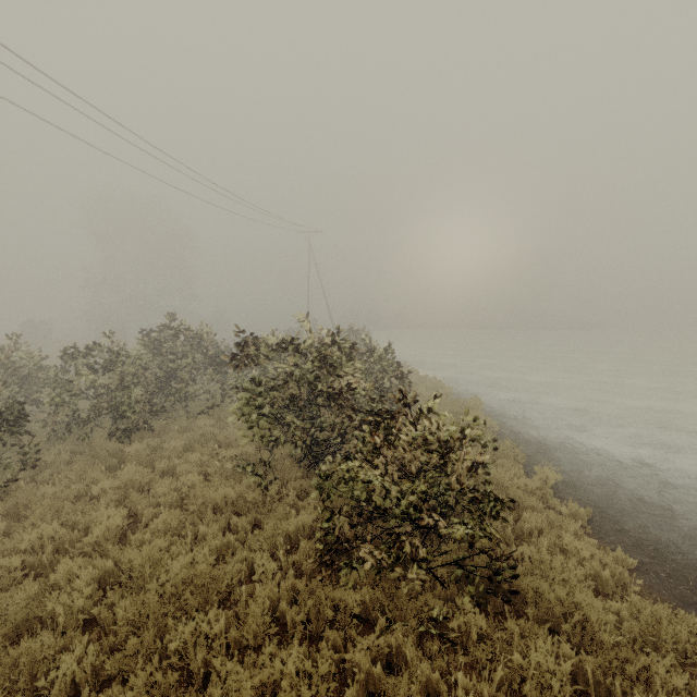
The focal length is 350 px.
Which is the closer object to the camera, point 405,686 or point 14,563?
point 405,686

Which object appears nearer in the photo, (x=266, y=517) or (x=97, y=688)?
(x=97, y=688)

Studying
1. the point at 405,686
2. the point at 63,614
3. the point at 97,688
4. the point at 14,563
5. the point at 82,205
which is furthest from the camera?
the point at 82,205

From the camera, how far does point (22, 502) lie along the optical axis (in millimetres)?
6793

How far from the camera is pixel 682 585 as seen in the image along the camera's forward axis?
17.2 ft

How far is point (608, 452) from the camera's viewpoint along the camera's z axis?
10094 millimetres

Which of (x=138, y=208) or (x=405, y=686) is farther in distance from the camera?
(x=138, y=208)

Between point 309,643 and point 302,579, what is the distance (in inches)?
29.1

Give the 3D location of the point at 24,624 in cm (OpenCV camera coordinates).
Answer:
(-400, 341, 430)

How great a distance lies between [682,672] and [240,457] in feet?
28.3

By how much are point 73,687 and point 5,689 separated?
682mm

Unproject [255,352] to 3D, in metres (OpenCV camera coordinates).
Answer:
(-1.94, 0.08, 7.25)

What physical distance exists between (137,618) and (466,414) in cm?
500

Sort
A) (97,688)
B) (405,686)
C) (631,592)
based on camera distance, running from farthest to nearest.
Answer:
(631,592) → (97,688) → (405,686)

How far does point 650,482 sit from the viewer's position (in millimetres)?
8344

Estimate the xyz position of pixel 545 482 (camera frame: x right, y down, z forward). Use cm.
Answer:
(432, 296, 766)

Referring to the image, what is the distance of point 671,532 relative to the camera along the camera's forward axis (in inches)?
256

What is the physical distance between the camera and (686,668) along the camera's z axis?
403 centimetres

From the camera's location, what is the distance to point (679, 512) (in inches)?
281

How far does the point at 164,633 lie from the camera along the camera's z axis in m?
4.31
